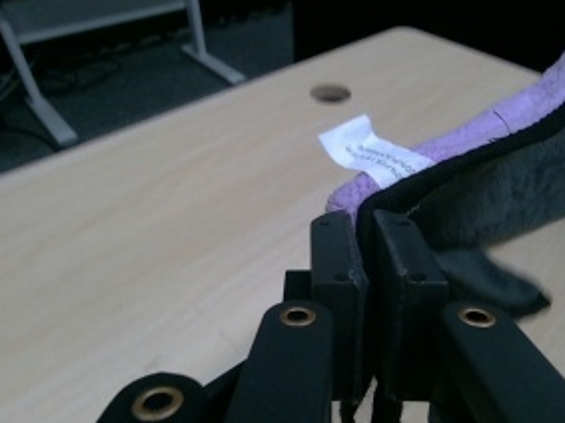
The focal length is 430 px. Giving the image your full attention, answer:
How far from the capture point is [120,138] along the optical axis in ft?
1.50

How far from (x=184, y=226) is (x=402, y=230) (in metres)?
0.29

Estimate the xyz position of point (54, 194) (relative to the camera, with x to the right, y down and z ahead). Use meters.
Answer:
(-0.197, -0.015, 0.395)

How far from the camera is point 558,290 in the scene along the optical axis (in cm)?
29.5

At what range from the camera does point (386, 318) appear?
8.2 cm

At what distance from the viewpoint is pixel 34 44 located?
208.3 centimetres

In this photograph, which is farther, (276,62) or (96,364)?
(276,62)

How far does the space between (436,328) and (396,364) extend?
1.2cm

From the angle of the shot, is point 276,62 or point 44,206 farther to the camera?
point 276,62

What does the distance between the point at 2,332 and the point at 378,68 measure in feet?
1.61

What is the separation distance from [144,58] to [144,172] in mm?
2075

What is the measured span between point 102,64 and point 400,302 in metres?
2.44

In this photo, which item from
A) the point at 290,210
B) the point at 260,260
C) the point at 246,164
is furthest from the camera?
the point at 246,164

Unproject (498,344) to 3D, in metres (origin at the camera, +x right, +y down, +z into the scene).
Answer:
(0.032, 0.020, 0.061)

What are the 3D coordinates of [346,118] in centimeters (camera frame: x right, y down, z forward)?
(7.1, -10.3, 47.7)

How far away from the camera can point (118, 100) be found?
195.2 centimetres

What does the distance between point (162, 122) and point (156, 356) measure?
279 mm

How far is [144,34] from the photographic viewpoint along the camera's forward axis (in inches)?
94.14

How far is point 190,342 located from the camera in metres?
0.28

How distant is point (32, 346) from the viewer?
0.28 metres

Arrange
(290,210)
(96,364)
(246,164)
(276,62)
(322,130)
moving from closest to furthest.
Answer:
(96,364) → (290,210) → (246,164) → (322,130) → (276,62)

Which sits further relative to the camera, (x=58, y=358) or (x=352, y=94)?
(x=352, y=94)

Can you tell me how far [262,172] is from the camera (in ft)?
1.34
